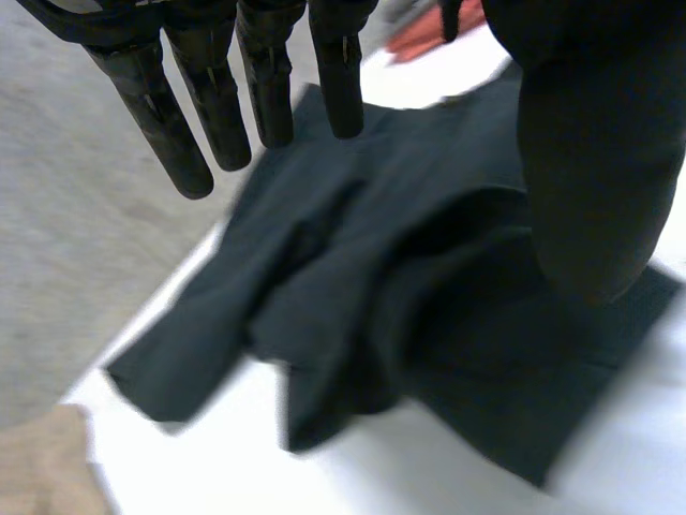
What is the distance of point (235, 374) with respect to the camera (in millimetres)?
345

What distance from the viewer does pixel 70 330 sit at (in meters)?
0.61

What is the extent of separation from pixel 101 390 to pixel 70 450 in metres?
0.14

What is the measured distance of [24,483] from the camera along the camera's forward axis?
0.36 meters

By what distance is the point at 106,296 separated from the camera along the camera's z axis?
2.099ft

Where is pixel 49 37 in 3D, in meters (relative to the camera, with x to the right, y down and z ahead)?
(-0.416, -0.317, 0.590)

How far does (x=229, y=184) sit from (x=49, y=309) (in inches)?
13.39

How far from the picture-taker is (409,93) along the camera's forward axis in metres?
0.56

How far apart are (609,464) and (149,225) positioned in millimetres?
674

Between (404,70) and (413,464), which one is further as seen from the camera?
(404,70)

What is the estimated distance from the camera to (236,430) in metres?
0.29

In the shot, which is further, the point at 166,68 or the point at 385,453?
the point at 166,68

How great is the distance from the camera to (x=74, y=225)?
0.61m

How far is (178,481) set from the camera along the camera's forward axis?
0.29 metres

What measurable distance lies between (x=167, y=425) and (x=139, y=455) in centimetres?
3.2

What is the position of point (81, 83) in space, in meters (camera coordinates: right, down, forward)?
(-0.387, -0.263, 0.615)

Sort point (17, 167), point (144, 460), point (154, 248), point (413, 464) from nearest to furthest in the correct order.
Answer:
point (413, 464)
point (144, 460)
point (17, 167)
point (154, 248)

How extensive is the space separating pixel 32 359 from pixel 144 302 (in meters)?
0.16

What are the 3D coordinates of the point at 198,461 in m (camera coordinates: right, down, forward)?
(-0.102, 0.142, 0.295)

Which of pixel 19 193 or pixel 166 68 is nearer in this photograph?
pixel 19 193

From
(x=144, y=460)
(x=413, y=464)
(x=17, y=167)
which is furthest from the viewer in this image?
(x=17, y=167)

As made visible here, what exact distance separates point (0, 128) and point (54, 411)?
38.0 centimetres

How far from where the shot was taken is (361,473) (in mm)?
214
